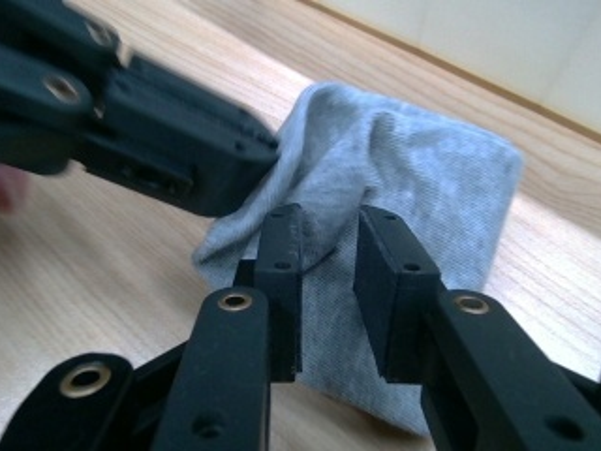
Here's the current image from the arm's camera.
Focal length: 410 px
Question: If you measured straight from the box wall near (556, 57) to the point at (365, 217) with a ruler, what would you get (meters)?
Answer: 0.111 meters

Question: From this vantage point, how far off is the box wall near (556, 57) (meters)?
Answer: 0.144 meters

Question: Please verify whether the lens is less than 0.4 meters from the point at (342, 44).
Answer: yes

